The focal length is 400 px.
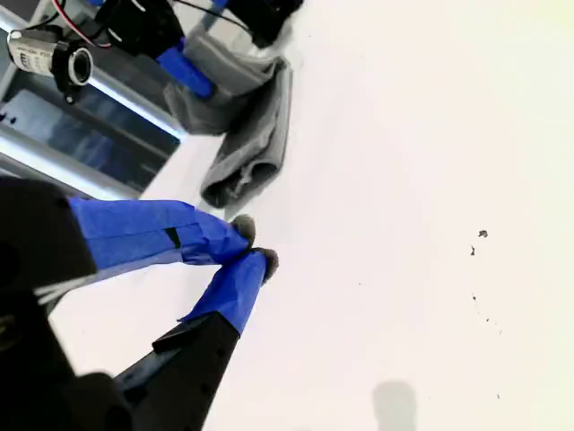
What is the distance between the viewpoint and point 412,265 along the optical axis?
197 millimetres

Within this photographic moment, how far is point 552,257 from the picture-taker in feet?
0.51

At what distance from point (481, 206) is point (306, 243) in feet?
0.36

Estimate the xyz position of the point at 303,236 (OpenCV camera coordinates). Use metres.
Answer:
(0.009, 0.014, 0.267)

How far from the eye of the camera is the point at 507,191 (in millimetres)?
182

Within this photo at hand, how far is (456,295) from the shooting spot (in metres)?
0.17

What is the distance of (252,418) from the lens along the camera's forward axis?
21.7 centimetres

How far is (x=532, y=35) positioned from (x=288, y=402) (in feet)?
0.76

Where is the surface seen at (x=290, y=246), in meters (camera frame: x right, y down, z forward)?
(0.000, 0.021, 0.272)

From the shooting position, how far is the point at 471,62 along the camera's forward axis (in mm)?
243

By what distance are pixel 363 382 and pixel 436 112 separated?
157 millimetres

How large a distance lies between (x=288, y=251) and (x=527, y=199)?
145 mm

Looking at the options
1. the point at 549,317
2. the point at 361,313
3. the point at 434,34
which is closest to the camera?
the point at 549,317

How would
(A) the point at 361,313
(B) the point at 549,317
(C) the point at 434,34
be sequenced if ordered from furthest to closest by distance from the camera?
(C) the point at 434,34 → (A) the point at 361,313 → (B) the point at 549,317

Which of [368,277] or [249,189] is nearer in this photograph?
[368,277]

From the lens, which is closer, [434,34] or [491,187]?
[491,187]

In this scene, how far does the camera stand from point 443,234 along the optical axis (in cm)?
19.3

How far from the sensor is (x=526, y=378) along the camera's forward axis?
0.465 feet

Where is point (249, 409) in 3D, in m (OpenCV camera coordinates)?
(-0.022, 0.106, 0.221)

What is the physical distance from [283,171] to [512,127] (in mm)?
178

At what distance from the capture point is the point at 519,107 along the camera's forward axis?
0.658 ft

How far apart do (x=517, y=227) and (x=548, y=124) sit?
0.05 m

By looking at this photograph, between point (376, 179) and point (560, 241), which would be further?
point (376, 179)
